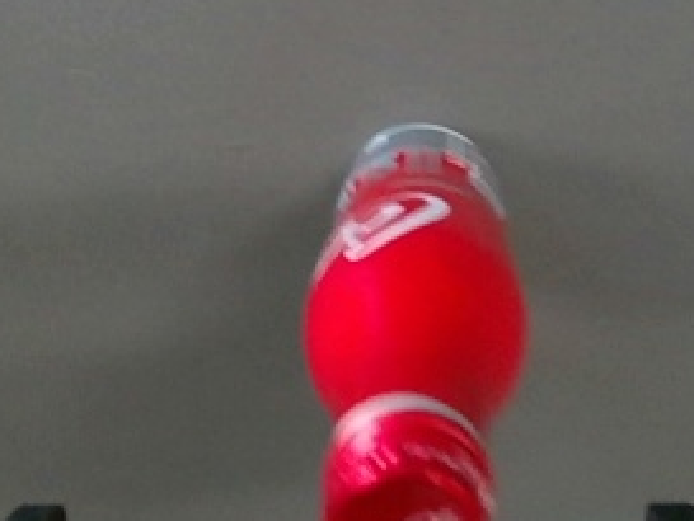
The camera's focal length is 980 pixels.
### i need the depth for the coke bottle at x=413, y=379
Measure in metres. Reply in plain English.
The distance from the camera to the coke bottle at x=413, y=379 is 0.177 m.

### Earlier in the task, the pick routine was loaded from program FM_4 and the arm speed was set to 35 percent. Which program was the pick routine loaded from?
The pick routine was loaded from program FM_4.

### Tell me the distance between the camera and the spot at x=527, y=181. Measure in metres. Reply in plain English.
The estimated depth of the spot at x=527, y=181 from the camera is 0.310 m.

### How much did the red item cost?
I can't tell its price.

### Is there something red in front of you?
Yes, there is a red object in view.

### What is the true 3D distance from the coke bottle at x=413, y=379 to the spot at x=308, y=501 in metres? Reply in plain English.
From the coke bottle at x=413, y=379 to the spot at x=308, y=501 it is 0.191 m.

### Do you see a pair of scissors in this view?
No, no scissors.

